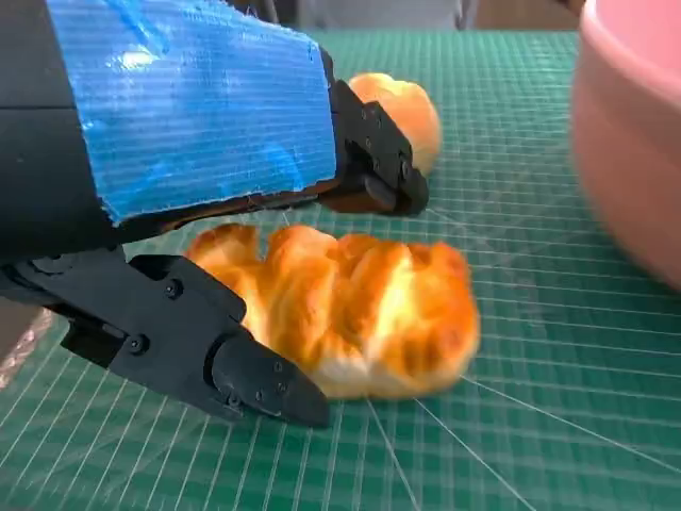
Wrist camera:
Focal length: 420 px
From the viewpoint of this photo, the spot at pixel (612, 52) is 129 mm away.
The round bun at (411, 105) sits 217 mm from the camera.
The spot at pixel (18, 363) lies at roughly 171 mm from the camera.
